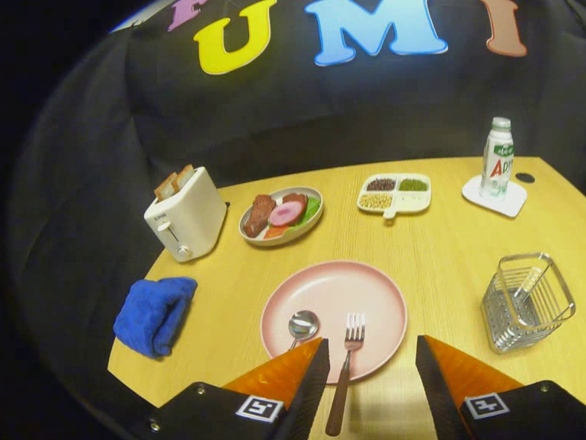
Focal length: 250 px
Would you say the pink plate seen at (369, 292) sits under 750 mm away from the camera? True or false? True.
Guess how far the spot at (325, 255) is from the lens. About 15.9 in.
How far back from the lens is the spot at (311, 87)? About 22.0 in.
